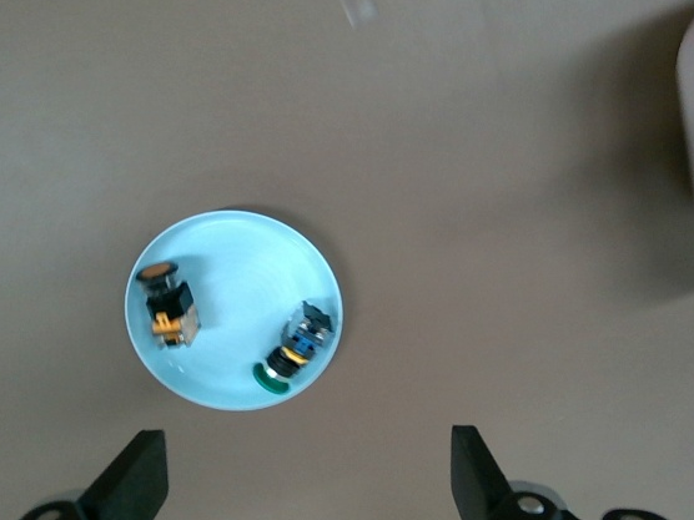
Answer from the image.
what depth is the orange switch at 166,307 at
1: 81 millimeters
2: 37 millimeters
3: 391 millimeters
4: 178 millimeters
3
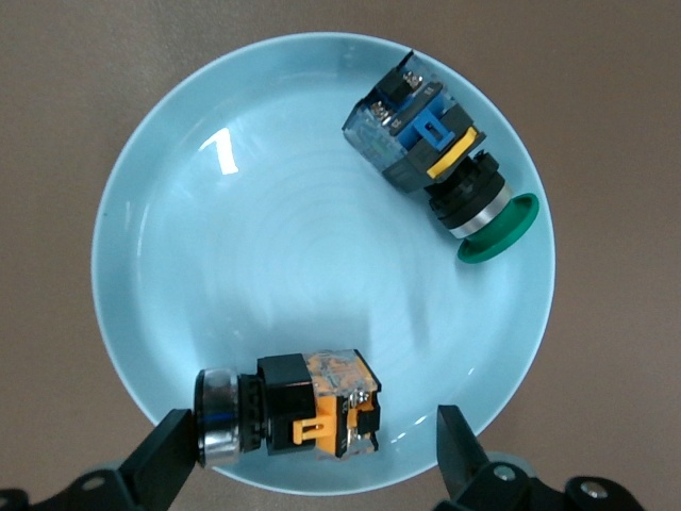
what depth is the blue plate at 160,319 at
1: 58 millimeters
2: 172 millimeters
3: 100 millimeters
2
